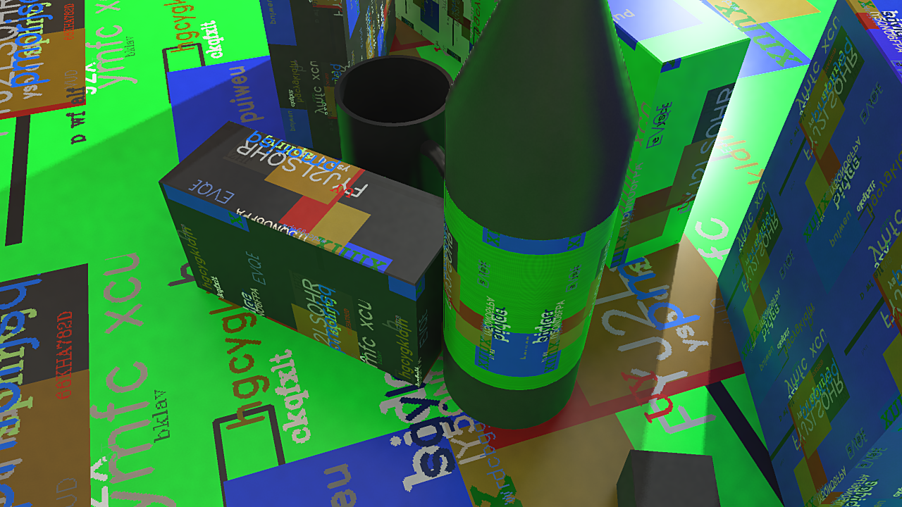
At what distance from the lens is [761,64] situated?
64.4cm

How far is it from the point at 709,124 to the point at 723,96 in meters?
0.02

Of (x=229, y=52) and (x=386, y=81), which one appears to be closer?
(x=386, y=81)

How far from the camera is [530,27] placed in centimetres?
24.9

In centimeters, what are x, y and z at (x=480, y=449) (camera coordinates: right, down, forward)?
(1.6, 10.4, 39.7)

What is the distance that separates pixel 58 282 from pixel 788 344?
43.0 cm

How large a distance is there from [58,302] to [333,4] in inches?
9.86

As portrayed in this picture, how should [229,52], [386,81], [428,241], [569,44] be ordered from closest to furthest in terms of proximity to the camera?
[569,44] < [428,241] < [386,81] < [229,52]

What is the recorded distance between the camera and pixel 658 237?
483mm

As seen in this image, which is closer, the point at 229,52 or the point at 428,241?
the point at 428,241

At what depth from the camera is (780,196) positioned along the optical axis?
15.26 inches

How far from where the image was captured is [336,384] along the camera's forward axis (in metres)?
0.42

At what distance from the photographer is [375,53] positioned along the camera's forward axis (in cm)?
58.4

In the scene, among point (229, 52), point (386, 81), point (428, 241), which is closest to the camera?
point (428, 241)

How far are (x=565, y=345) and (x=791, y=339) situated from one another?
0.381 feet

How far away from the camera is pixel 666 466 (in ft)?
1.15

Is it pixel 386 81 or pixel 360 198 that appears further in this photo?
pixel 386 81

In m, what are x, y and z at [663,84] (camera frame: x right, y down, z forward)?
(0.108, -0.086, 0.379)

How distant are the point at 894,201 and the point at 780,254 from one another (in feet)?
0.33

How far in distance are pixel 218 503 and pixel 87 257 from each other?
0.20 metres

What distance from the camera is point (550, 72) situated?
253 millimetres

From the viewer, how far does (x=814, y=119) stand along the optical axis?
35.2 cm

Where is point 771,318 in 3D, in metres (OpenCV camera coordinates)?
(0.170, 0.035, 0.396)
